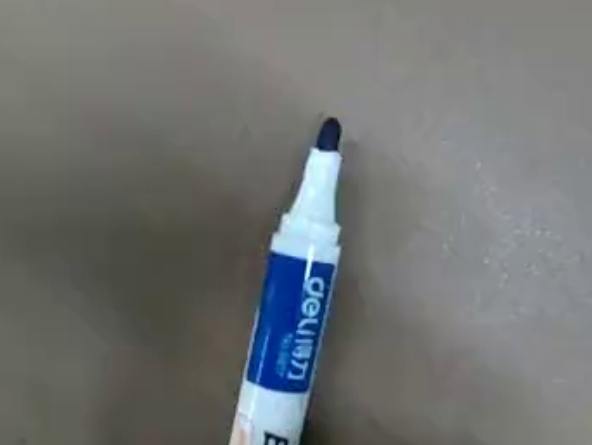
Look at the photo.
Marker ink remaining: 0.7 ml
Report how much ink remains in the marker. 0.7 ml
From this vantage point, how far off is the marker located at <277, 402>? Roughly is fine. It's roughly 14 centimetres from the lens.
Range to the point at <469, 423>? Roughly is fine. I'd say 15 centimetres.
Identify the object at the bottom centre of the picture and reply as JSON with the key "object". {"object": "marker pen"}
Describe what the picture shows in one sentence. An uncapped white marker with a dark tip and a blue Deli label is seen against a plain greyish-brown surface.
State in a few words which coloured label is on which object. A blue label on the white marker
